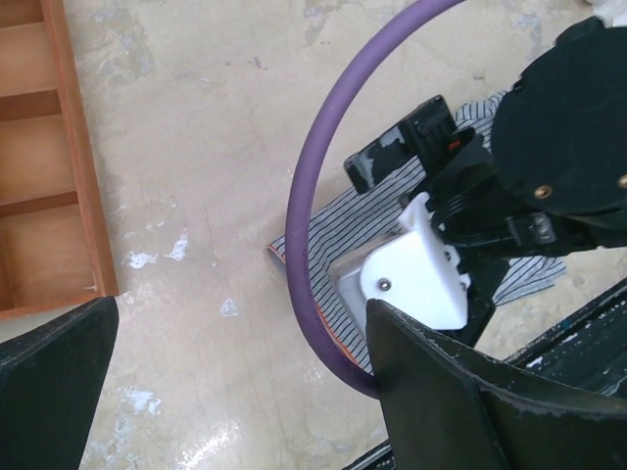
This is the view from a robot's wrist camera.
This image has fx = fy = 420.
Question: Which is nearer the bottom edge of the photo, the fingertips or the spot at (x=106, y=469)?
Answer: The spot at (x=106, y=469) is nearer the bottom of the photo than the fingertips.

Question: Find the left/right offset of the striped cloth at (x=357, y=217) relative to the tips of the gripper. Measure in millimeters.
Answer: 98 millimeters right, roughly.

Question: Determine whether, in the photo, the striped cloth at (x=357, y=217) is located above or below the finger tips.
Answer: The striped cloth at (x=357, y=217) appears above the finger tips in the photo.

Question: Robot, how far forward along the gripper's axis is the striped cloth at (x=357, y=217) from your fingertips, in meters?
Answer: 0.199 meters from the fingertips.

